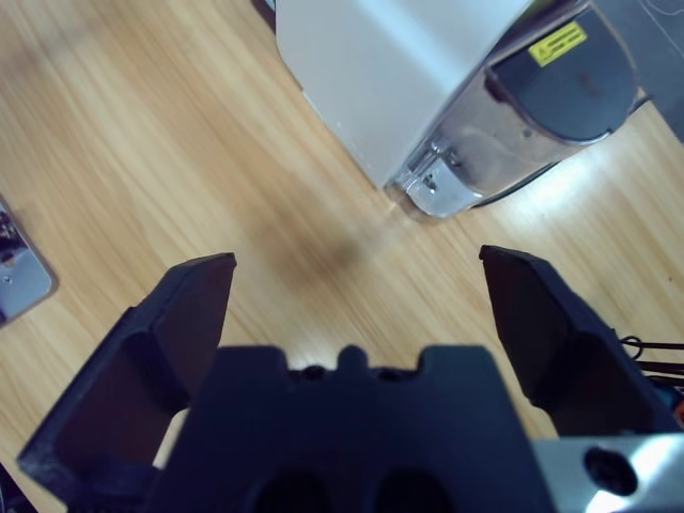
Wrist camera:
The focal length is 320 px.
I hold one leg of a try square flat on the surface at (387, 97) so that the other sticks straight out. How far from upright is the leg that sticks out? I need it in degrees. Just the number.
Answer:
90
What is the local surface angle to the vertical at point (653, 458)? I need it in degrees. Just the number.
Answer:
44
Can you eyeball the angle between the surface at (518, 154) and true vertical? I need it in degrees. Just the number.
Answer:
7
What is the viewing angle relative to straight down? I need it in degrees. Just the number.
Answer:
15
